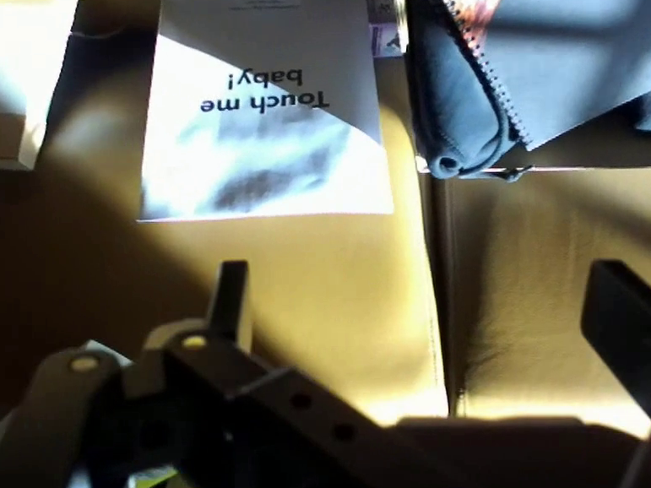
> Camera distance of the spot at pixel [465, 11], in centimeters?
It's about 44.1cm away.
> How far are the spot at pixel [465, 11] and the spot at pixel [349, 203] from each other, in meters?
Just about 0.189m.
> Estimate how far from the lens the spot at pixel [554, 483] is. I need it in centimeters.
8.7cm from the camera.
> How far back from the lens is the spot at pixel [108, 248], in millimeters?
Roughly 596mm.
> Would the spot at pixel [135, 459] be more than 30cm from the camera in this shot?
no
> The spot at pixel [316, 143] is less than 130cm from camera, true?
yes
